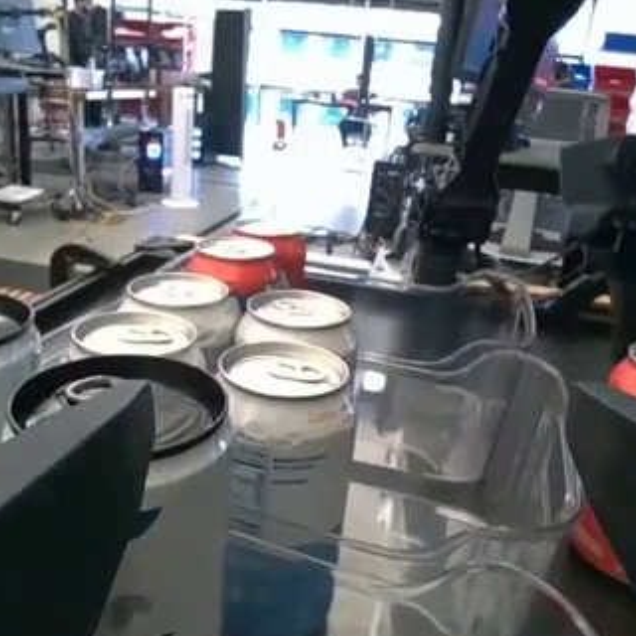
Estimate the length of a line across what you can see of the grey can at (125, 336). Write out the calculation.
True size ≈ 5.5 cm
Edge pixels: (71, 333), (196, 340)
Size in pixels = √((196 − 71)² + (340 − 333)²) = 125 px
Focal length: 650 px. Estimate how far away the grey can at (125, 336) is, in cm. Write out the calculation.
Depth = focal length × true size / size in pixels = 650 × 5.5 / 125 = 28.6 cm
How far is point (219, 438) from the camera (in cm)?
16.7
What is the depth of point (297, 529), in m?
0.258
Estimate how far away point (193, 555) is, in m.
0.166
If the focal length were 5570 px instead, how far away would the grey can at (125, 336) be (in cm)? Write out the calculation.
Depth = focal length × true size / size in pixels = 5570 × 5.5 / 125 = 245.1 cm
